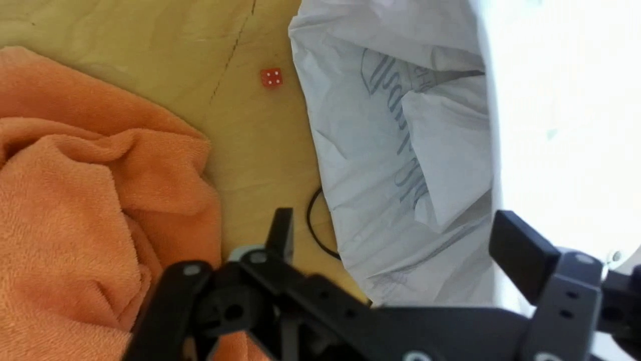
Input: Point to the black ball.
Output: Not in the image
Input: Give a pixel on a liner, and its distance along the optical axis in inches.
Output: (360, 200), 15.1 inches
